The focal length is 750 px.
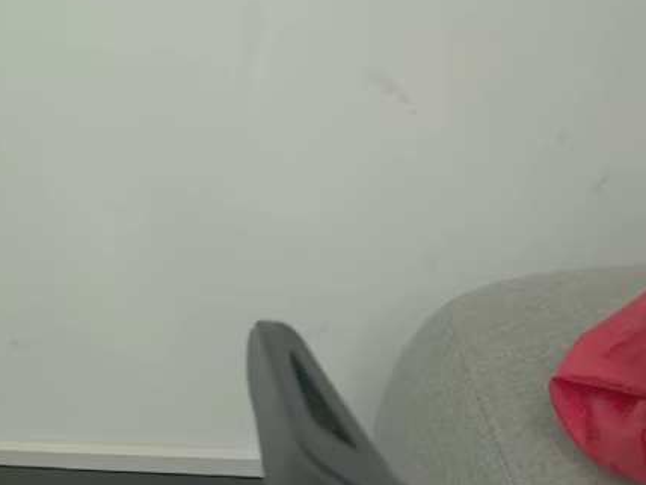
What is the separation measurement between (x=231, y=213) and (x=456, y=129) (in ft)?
0.617

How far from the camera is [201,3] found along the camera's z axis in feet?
1.897

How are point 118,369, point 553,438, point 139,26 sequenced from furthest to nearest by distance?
1. point 118,369
2. point 139,26
3. point 553,438

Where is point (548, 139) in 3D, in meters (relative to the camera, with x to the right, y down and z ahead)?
(0.165, -0.077, 0.636)

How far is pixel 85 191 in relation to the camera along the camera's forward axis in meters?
0.629

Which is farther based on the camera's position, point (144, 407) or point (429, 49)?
point (144, 407)

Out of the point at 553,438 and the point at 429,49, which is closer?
the point at 553,438

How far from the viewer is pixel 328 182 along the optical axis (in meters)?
0.639

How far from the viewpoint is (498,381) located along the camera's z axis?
1.411ft

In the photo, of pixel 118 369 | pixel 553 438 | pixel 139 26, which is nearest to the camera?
pixel 553 438

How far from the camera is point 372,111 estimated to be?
61.8 centimetres

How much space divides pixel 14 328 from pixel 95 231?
141mm

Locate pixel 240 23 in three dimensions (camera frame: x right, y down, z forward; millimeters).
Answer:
(-65, -170, 585)

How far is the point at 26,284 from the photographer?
66.2 cm

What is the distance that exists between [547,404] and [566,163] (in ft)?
0.961

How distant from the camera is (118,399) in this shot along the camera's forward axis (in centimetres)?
71.8

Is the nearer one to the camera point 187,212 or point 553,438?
point 553,438

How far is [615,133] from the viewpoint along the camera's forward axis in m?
0.637

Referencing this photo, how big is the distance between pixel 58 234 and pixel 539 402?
0.429 meters

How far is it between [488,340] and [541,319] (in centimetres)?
3.1

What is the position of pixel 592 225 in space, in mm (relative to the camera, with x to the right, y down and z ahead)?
(206, -12, 666)

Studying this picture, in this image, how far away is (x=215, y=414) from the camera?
729 millimetres
